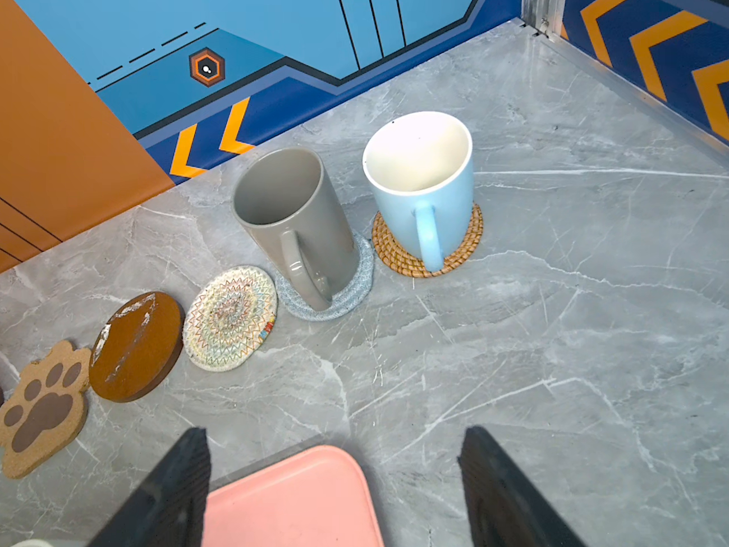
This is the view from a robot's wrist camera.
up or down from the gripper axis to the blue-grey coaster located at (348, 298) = down
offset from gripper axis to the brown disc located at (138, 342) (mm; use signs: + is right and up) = (-209, -190)
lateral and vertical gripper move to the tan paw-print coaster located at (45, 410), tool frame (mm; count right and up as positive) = (-302, -245)
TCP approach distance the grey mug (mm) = 199
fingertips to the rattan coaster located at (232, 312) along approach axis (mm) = 252
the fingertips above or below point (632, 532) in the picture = above
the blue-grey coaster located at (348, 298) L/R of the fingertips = right
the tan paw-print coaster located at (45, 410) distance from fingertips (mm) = 443
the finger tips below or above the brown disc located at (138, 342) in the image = below
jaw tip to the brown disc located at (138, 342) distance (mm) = 374
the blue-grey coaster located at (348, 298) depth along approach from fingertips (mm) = 230
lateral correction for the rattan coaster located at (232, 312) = left
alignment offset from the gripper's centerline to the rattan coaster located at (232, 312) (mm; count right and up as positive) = (-108, -159)
